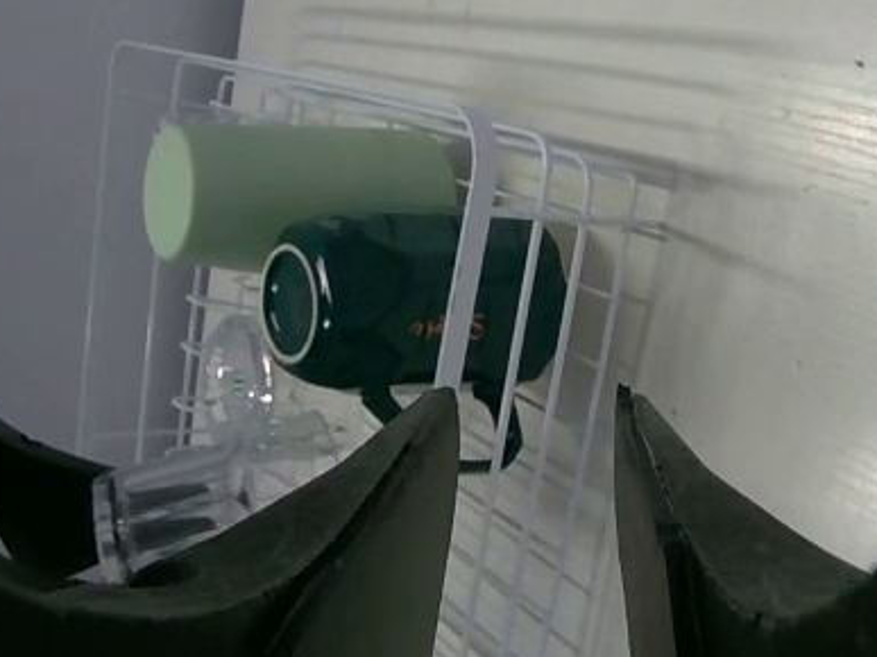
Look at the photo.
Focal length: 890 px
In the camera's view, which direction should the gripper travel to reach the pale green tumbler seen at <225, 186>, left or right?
left
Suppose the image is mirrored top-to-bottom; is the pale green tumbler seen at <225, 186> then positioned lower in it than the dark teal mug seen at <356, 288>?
yes
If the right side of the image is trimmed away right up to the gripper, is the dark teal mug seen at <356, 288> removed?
no
